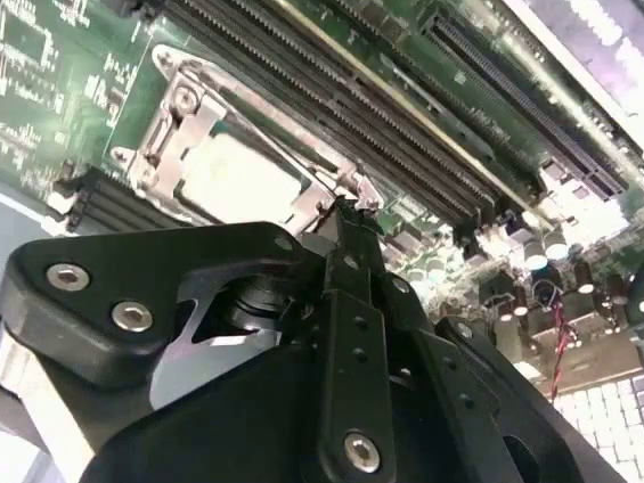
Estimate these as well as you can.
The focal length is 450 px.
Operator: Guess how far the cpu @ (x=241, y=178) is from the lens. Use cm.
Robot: The camera is 18.0 cm from the cpu @ (x=241, y=178).
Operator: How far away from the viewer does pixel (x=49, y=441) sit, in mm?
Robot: It's 68 mm away.
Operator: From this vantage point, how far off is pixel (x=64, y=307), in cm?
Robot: Roughly 6.5 cm from the viewpoint.
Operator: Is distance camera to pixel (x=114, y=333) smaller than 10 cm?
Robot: Yes.
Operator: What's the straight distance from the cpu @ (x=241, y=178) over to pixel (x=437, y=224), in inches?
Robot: Best guess: 3.3 in.
